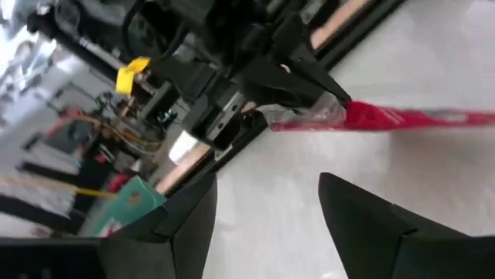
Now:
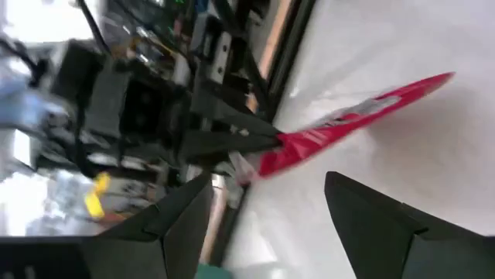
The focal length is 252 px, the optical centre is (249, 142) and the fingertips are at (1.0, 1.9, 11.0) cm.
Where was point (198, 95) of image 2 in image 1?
[284, 28]
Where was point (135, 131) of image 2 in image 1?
[211, 31]
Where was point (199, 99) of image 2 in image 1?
[284, 33]
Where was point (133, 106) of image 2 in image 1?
[223, 6]
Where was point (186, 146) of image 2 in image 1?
[249, 70]
